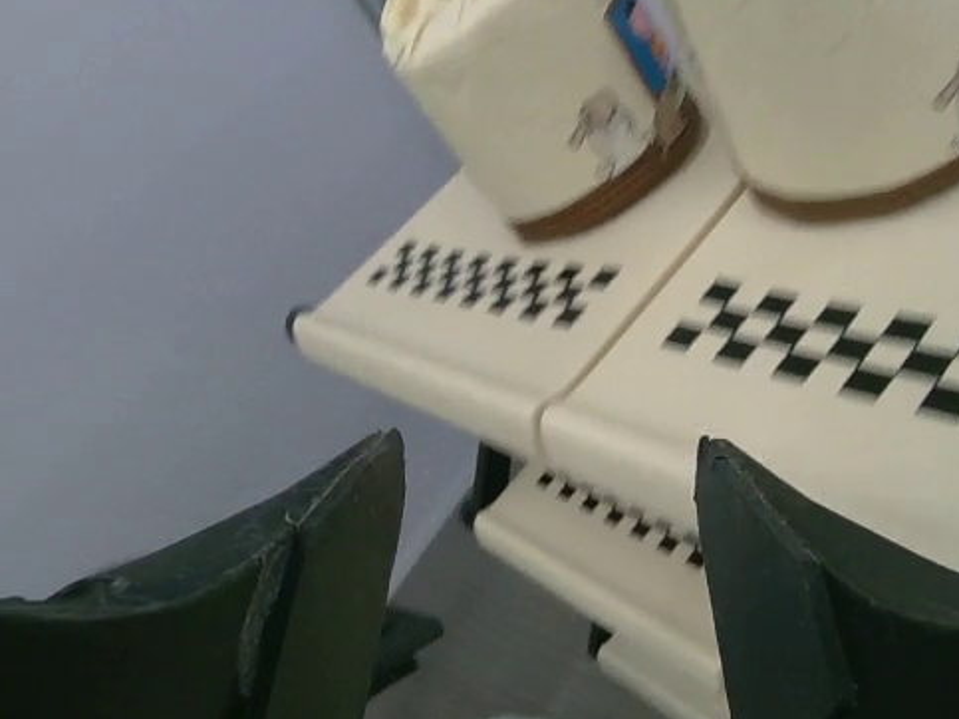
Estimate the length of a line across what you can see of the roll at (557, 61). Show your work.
Real size ≈ 10.4 cm
Edges: (434, 126), (647, 14)
Size in the image = √((647 − 434)² + (126 − 14)²) = 241 px
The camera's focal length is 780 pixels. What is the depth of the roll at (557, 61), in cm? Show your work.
Distance = focal length × real size / size in the image = 780 × 10.4 / 241 = 33.7 cm
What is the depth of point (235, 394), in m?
0.803
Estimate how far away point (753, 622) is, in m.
0.103
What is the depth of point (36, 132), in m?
0.654
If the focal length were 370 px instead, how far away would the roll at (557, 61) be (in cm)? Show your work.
Distance = focal length × real size / size in the image = 370 × 10.4 / 241 = 16.0 cm
